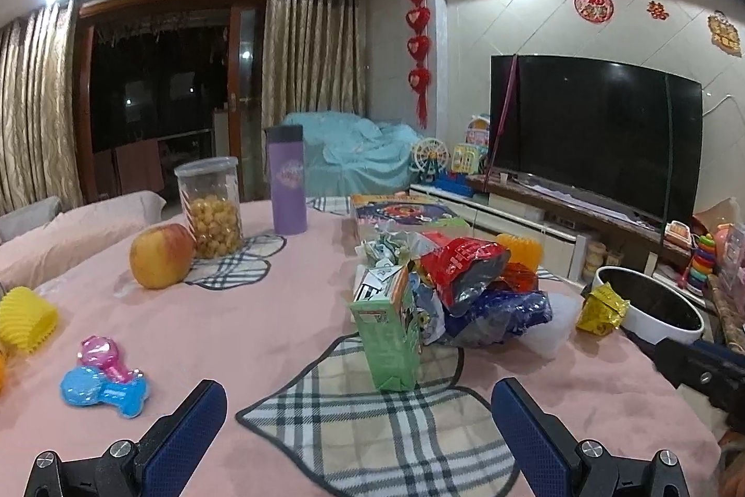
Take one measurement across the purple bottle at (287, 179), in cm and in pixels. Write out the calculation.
Physical size ≈ 5.7 cm
Edges: (270, 181), (304, 179)
Size in pixels = sqrt((304 - 270)^2 + (181 - 179)^2) = 34 px
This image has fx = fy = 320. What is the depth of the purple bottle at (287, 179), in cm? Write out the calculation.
Distance from the camera = focal length * physical size / size in pixels = 320 * 5.7 / 34 = 53.6 cm
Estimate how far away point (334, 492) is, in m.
0.156
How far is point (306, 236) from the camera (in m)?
0.537
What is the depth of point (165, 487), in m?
0.061
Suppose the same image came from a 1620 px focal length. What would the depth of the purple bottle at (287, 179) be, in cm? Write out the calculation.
Distance from the camera = focal length * physical size / size in pixels = 1620 * 5.7 / 34 = 271.6 cm
